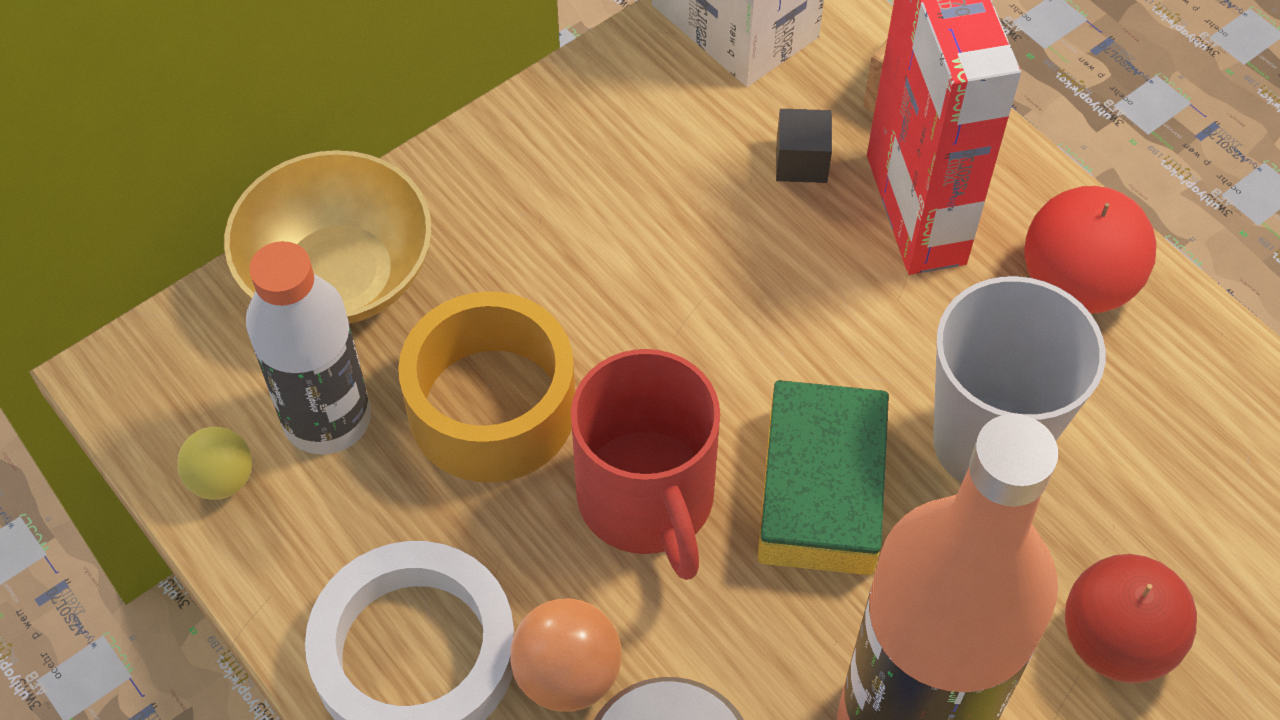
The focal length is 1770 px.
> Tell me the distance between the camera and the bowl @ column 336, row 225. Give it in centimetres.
106.9
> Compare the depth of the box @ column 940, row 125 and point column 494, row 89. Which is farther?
point column 494, row 89
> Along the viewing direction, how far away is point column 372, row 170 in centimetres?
105.3
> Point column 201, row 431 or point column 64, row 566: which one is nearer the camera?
point column 201, row 431
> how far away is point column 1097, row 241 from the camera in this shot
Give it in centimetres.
98.9
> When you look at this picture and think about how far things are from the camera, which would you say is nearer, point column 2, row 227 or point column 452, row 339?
point column 452, row 339
